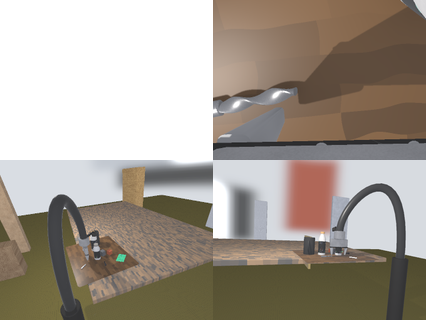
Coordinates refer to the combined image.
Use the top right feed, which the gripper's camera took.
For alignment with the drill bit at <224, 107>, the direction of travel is left.
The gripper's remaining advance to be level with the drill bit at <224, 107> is 8 millimetres.
